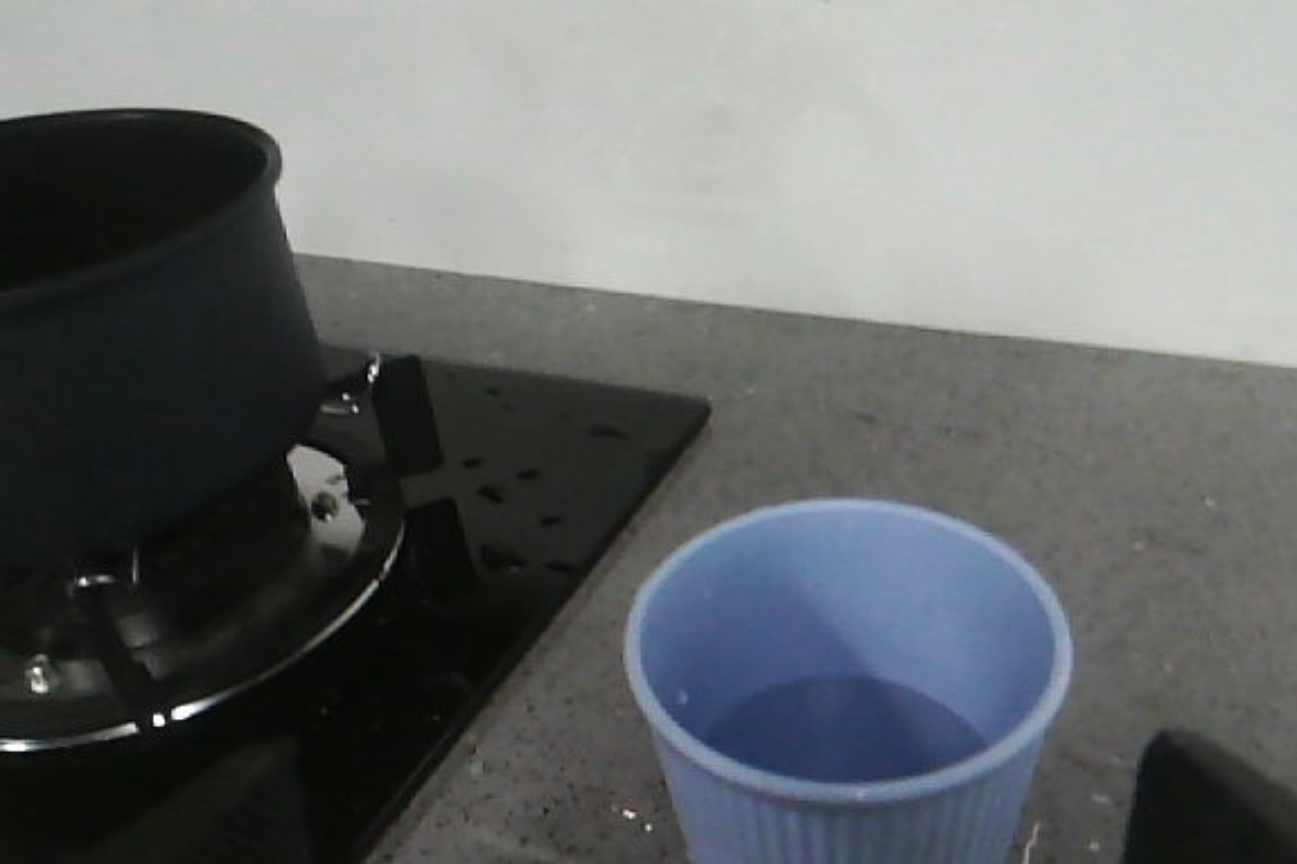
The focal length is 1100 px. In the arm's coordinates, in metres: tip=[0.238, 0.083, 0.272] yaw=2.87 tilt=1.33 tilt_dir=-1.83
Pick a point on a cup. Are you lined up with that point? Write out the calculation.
Cup: at (849, 666)
Spot straight below the gripper: below the picture
Gap right in the picture ≈ 0.021 m
Gap up in the picture ≈ 0.114 m
Picture right, in the arm's axes = (cos(yaw), sin(yaw)) = (cos(2.87), sin(2.87)) = (-0.963, 0.268)
Picture up, in the arm's axes = (-sin(yaw), cos(yaw)) = (-0.268, -0.963)
Move = gap right · picture right + gap up · picture up = 0.021 · (-0.963, 0.268) + 0.114 · (-0.268, -0.963) = (-0.051, -0.104) m
Goal = tip + move = (0.238, 0.083) + (-0.051, -0.104) = (0.187, -0.021) m
Distance to move = √((-0.051)² + (-0.104)²) = 0.116 m
Lined up (within 0.02 m)? 0.116 ≥ 0.02, so no
